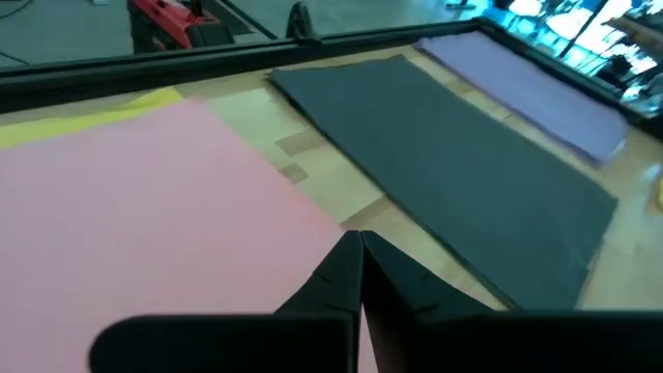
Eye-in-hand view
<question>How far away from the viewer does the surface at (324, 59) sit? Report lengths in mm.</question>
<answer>387 millimetres</answer>
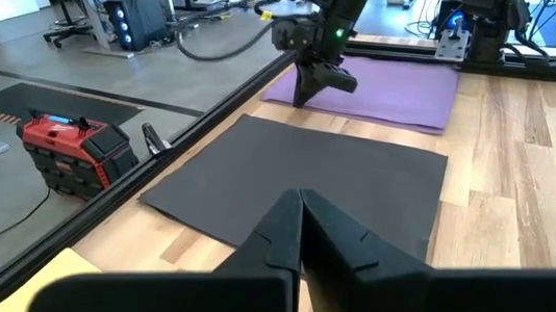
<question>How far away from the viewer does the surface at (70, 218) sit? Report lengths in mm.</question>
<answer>363 millimetres</answer>
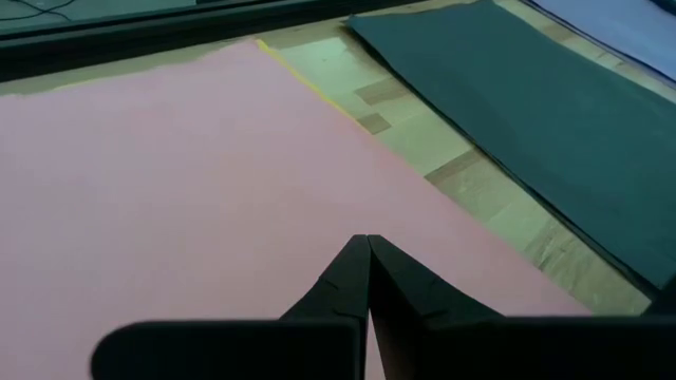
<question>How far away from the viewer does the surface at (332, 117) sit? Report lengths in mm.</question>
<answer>228 millimetres</answer>
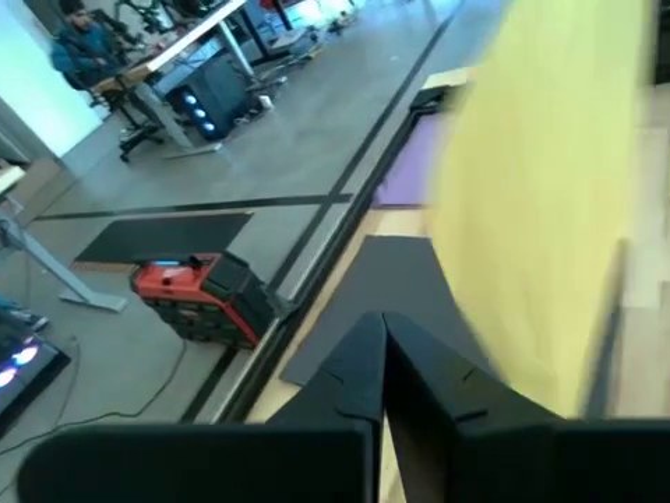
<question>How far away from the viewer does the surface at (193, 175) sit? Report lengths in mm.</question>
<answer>3180 millimetres</answer>
